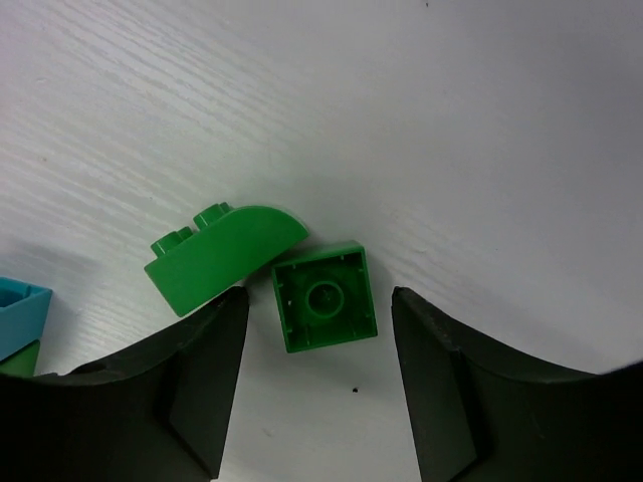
Q: how far is the hand from the green brick @ 323,286 at the finger tips
(Unit: m) Digits only.
A: 0.014
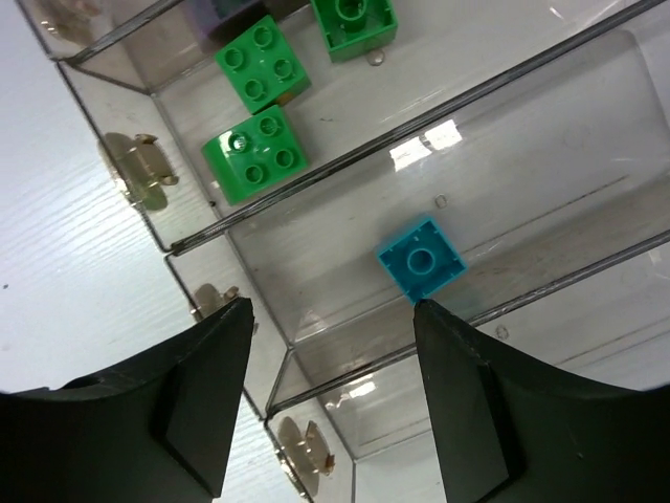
Q: how far is the hand from the green lego @ 259,63 at the finger tips
(Unit: m) Digits only.
A: 0.114
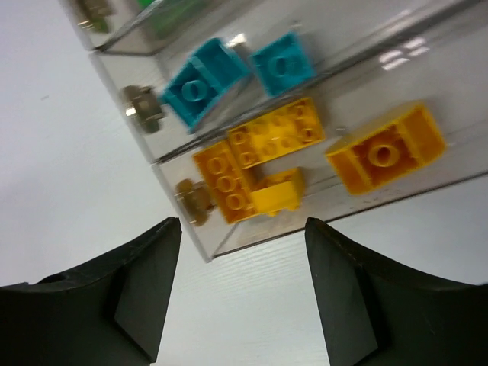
Q: how far is the hand from the small teal plastic four-stud brick @ 214,69 at the finger tips
(Unit: m) Digits only.
A: 0.103
